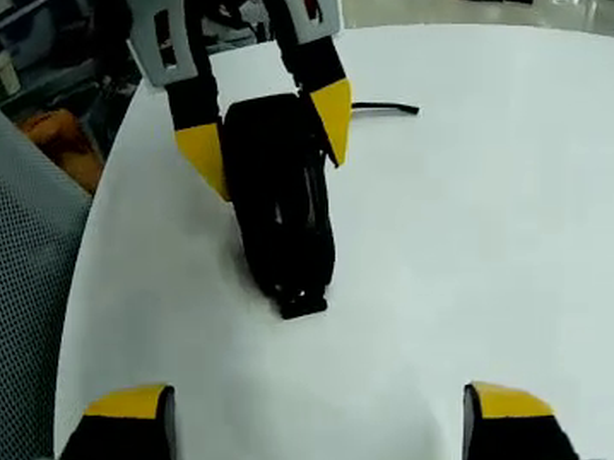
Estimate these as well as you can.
Operator: Which of these is closer to the viewer: the surface at (226, 105) or the surface at (534, 21)?
Robot: surface at (226, 105)
Operator: Is the surface at (378, 29) more than 90 cm from where the picture was taken? (yes/no)
Robot: no
Operator: For this image, is the surface at (105, 245) less than 38 cm away from the camera? (yes/no)
Robot: yes
Operator: checking depth order, the surface at (430, 399) or the surface at (553, 267) nearer the camera?
Robot: surface at (430, 399)
